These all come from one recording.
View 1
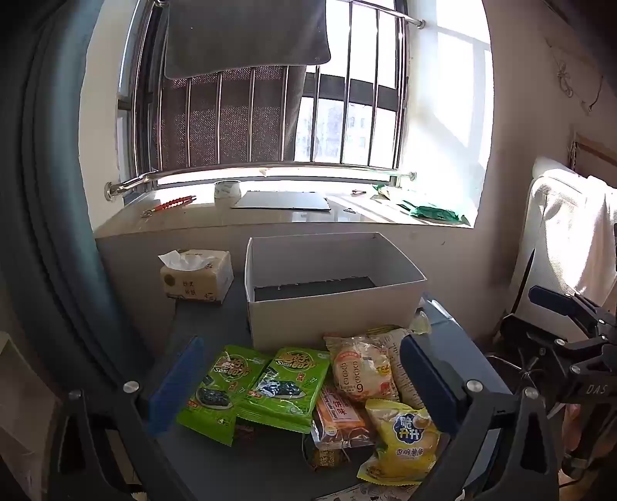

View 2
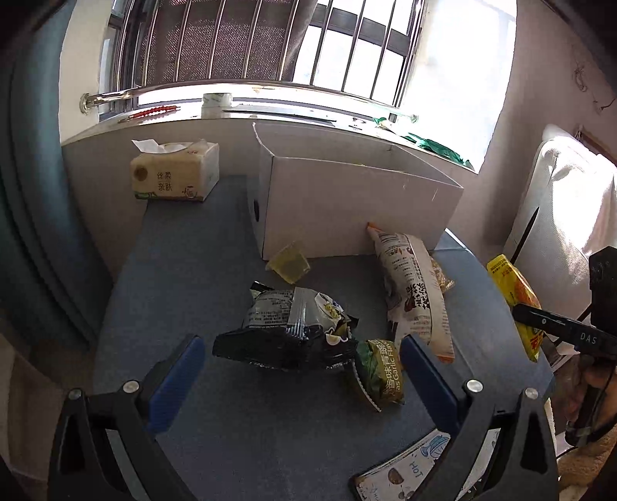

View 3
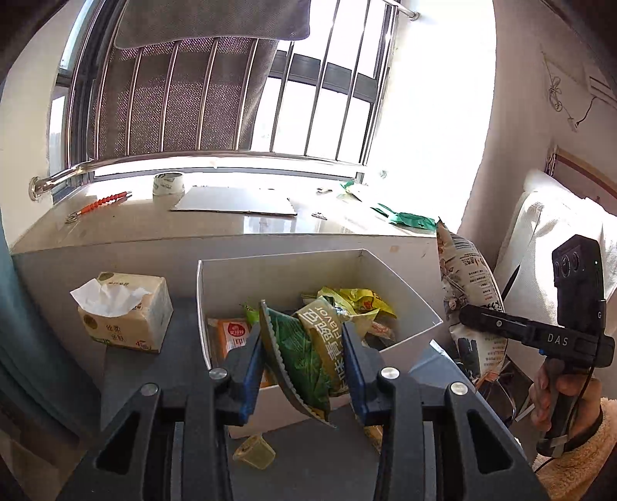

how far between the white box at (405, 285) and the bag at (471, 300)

0.169 metres.

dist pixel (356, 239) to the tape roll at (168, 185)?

0.487 metres.

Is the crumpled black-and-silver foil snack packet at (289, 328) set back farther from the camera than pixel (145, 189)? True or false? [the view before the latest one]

False.

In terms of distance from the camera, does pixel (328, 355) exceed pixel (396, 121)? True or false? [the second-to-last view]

False.

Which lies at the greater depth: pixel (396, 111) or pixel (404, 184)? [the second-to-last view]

Pixel (396, 111).

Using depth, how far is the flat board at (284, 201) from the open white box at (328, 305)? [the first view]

0.457 metres.

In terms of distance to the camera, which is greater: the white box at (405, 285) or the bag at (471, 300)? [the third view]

The white box.

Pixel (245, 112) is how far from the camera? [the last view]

0.640 metres.

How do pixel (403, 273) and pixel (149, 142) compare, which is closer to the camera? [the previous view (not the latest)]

Pixel (403, 273).

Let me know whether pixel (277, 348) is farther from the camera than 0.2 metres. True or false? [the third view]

False.

